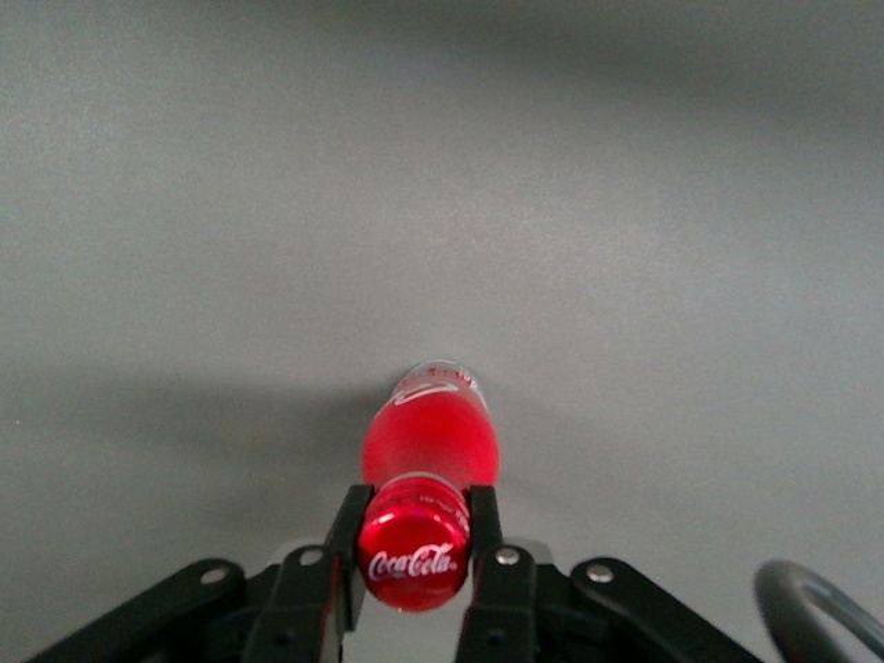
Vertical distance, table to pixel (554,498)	0.0 in
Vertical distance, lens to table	11.5 in
